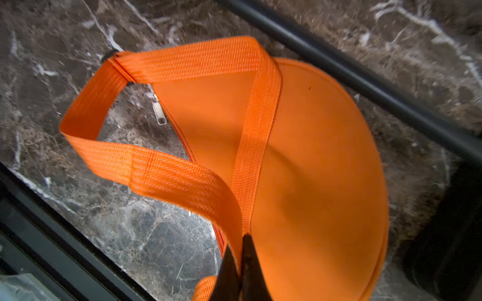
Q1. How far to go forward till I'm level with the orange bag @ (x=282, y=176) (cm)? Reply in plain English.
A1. In the pointing direction, the distance still to close between the jaws and the orange bag is 6.4 centimetres.

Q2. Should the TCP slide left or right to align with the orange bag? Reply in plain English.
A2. To bring the tool in line with the orange bag, nudge it right.

